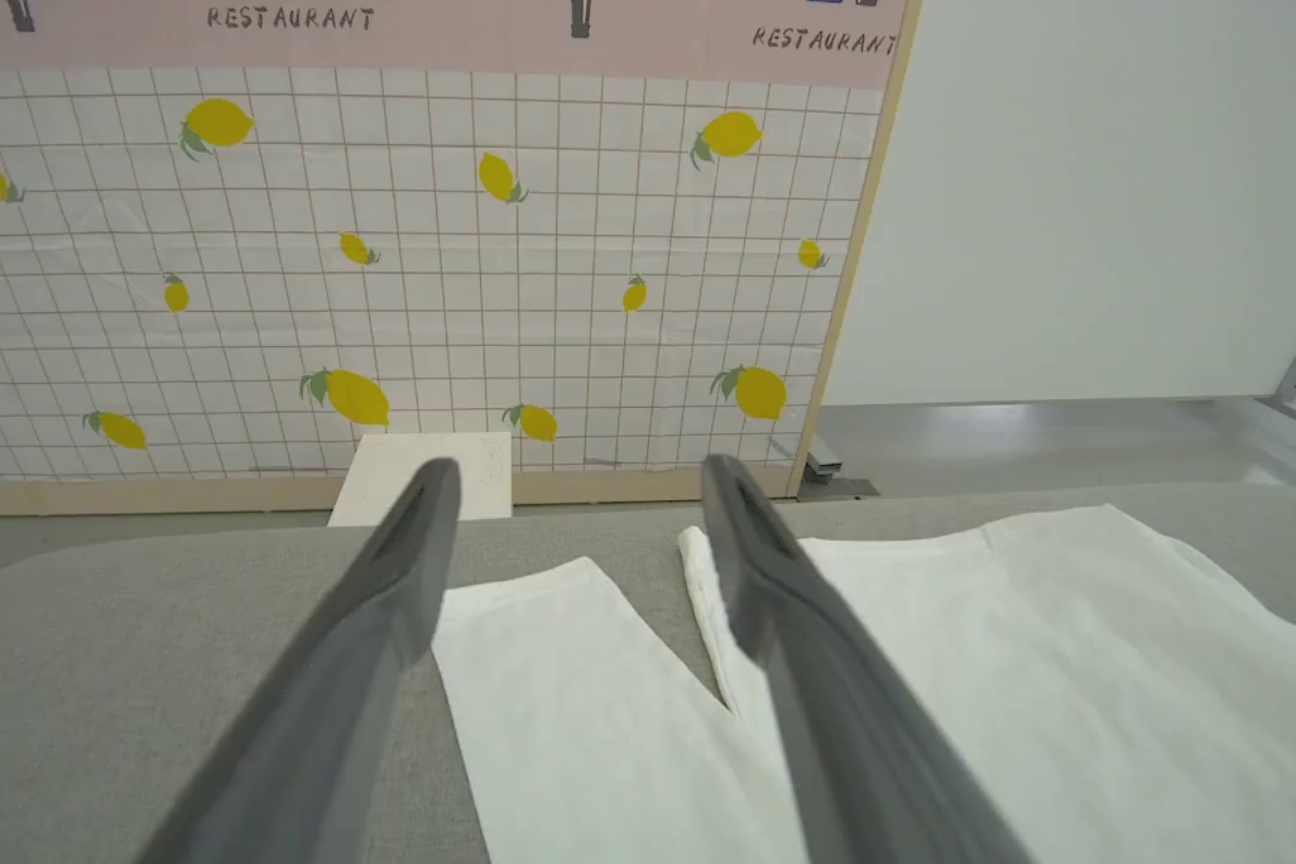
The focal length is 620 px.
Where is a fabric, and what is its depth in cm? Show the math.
Location: (637, 806)
Opposite edges: (471, 792), (734, 720)
Apparent size = √((734 − 471)² + (792 − 720)²) = 273 px
Actual size ≈ 12.6 cm
Depth = focal length × actual size / apparent size = 620 × 12.6 / 273 = 28.6 cm
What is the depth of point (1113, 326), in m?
1.14
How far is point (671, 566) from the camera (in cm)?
39.5
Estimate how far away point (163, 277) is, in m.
0.79
